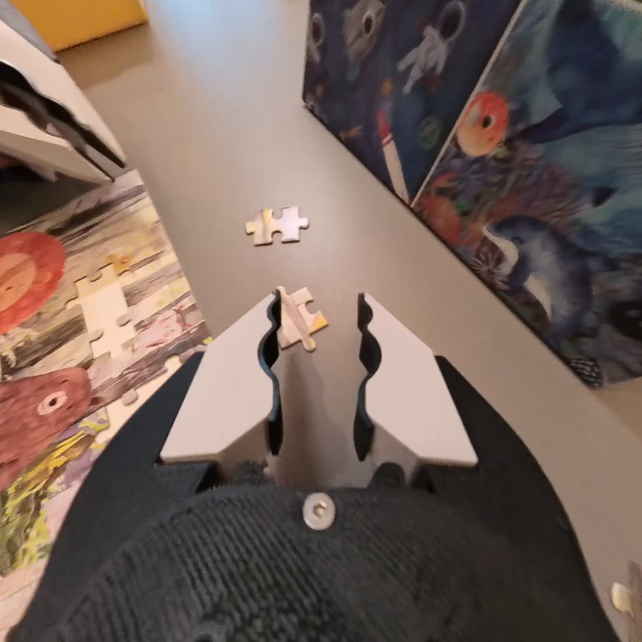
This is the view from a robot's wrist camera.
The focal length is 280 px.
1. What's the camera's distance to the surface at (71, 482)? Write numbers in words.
One hundred sixty millimetres.
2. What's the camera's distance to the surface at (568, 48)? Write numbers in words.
One hundred six millimetres.
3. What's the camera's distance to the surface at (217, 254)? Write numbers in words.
Two hundred four millimetres.
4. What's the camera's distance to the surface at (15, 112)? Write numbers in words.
One hundred fifty-seven millimetres.
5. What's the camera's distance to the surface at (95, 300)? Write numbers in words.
Two hundred millimetres.
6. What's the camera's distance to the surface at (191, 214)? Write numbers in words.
Two hundred nineteen millimetres.
